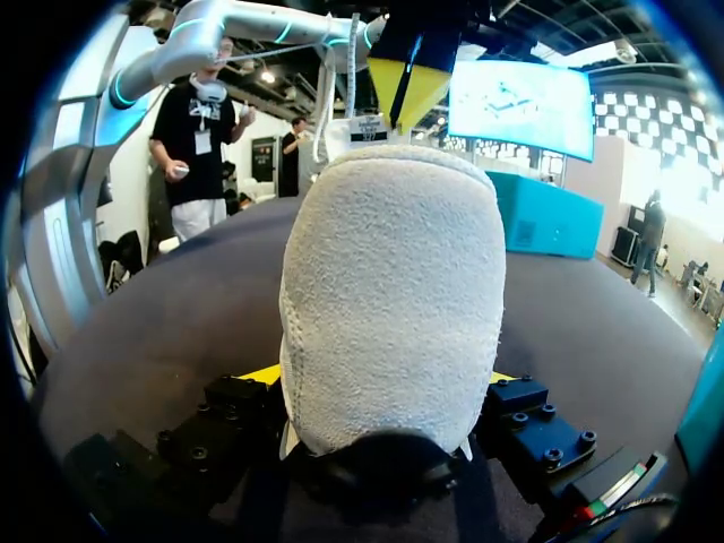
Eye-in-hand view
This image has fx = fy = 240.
distance from camera to the surface at (265, 329)?
(1) 0.292 m
(2) 0.176 m
(3) 0.107 m
(4) 0.482 m
Answer: 2
The surface at (394, 283) to the surface at (234, 272), how far?
(1) 0.130 m
(2) 0.282 m
(3) 0.088 m
(4) 0.191 m
Answer: 2
How big is the depth gap between the surface at (234, 272) and the surface at (227, 352)?
(1) 0.073 m
(2) 0.119 m
Answer: 2
Find out if the surface at (394, 283) is farther than 0.042 m from the camera
(1) No
(2) Yes
Answer: 2
How far is the surface at (276, 137) beyond the surface at (296, 190) as seen from the camera?
(1) 0.655 m
(2) 0.943 m
Answer: 2
What's the z-distance of the surface at (525, 213) from the camera?
(1) 0.203 m
(2) 0.355 m
(3) 0.116 m
Answer: 2
Please determine how far apart the surface at (296, 190) and the surface at (227, 352) are.
(1) 3.342 m
(2) 6.733 m
Answer: 1
